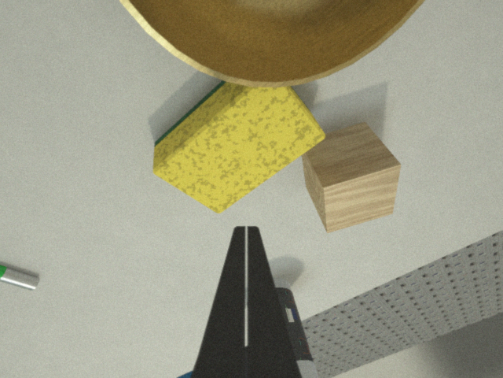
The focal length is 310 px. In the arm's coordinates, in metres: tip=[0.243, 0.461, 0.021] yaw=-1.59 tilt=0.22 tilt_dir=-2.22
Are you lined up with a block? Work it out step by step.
Block: pixel (350, 177)
Spot straight below the gripper: (223, 128)
Gap right in the image ≈ 0.091 m
Gap up in the image ≈ -0.039 m
Image right, in the arm's axes = (cos(yaw), sin(yaw)) = (cos(-1.59), sin(-1.59)) = (-0.019, -1.000)
Image up, in the arm's axes = (-sin(yaw), cos(yaw)) = (1.000, -0.019)
Move = gap right × image right + gap up × image up = 0.091 × (-0.019, -1.000) + (-0.039) × (1.000, -0.019) = (-0.041, -0.090) m
Goal = tip + move = (0.243, 0.461) + (-0.041, -0.090) = (0.202, 0.371) m
Length of the move = √((-0.041)² + (-0.090)²) = 0.099 m
Lined up (within 0.02 m)? 0.099 ≥ 0.02, so no
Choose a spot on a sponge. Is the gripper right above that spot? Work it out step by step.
Sponge: pixel (234, 142)
Spot straight below the gripper: (223, 128)
Gap right in the image ≈ 0.006 m
Gap up in the image ≈ -0.013 m
Image right, in the arm's axes = (cos(yaw), sin(yaw)) = (cos(-1.59), sin(-1.59)) = (-0.019, -1.000)
Image up, in the arm's axes = (-sin(yaw), cos(yaw)) = (1.000, -0.019)
Move = gap right × image right + gap up × image up = 0.006 × (-0.019, -1.000) + (-0.013) × (1.000, -0.019) = (-0.013, -0.006) m
Goal = tip + move = (0.243, 0.461) + (-0.013, -0.006) = (0.230, 0.455) m
Length of the move = √((-0.013)² + (-0.006)²) = 0.014 m
Lined up (within 0.02 m)? 0.014 < 0.02, so yes
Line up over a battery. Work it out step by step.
Battery: pixel (18, 278)
Spot straight below the gripper: (223, 128)
Gap right in the image ≈ -0.214 m
Gap up in the image ≈ -0.170 m
Image right, in the arm's axes = (cos(yaw), sin(yaw)) = (cos(-1.59), sin(-1.59)) = (-0.019, -1.000)
Image up, in the arm's axes = (-sin(yaw), cos(yaw)) = (1.000, -0.019)
Move = gap right × image right + gap up × image up = -0.214 × (-0.019, -1.000) + (-0.170) × (1.000, -0.019) = (-0.166, 0.217) m
Goal = tip + move = (0.243, 0.461) + (-0.166, 0.217) = (0.077, 0.678) m
Length of the move = √((-0.166)² + 0.217²) = 0.273 m
Lined up before the move (within 0.02 m)? 0.273 ≥ 0.02, so no
